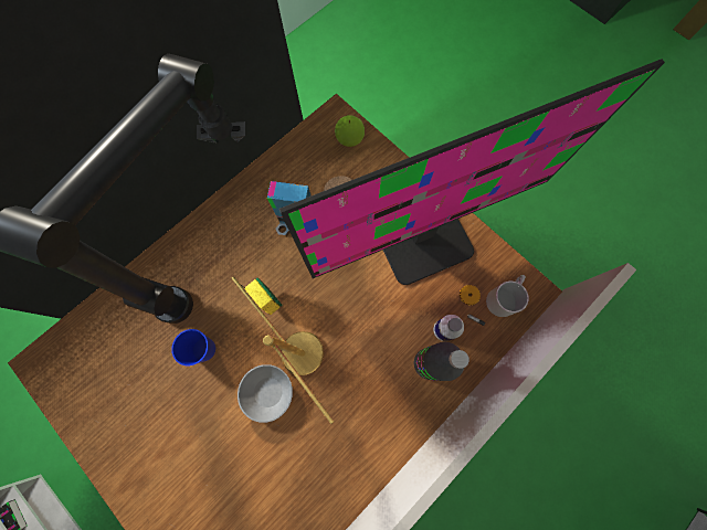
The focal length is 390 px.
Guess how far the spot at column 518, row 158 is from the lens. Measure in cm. 71.3 cm.
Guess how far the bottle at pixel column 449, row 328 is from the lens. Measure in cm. 87.6 cm.
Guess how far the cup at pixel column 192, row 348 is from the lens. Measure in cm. 96.8 cm.
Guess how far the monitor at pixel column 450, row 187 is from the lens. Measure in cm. 70.5 cm.
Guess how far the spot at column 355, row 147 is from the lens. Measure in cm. 112.0 cm.
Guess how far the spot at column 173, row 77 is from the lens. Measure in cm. 72.1 cm.
